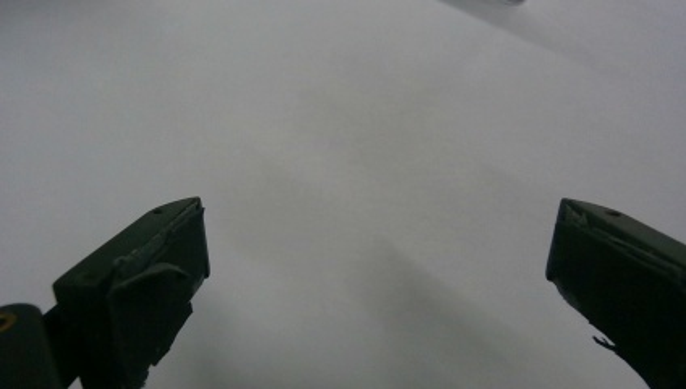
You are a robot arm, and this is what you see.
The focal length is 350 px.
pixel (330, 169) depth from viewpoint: 16.8cm
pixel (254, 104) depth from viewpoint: 18.4cm
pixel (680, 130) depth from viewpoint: 16.9cm
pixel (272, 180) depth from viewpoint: 16.7cm
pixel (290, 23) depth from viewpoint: 20.7cm
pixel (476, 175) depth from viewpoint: 16.4cm
